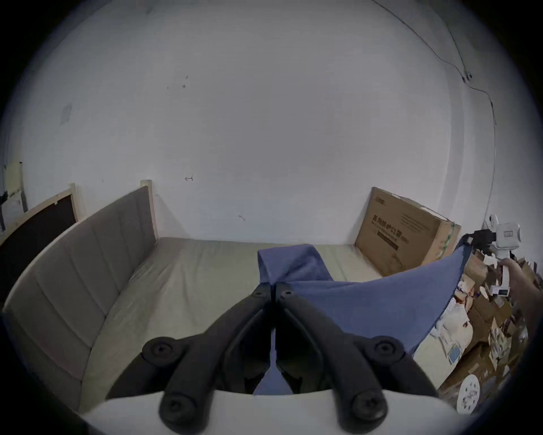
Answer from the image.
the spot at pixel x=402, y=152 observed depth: 967mm.
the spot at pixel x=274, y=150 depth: 847mm.
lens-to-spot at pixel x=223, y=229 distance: 986mm.
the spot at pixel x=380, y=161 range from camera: 977mm.
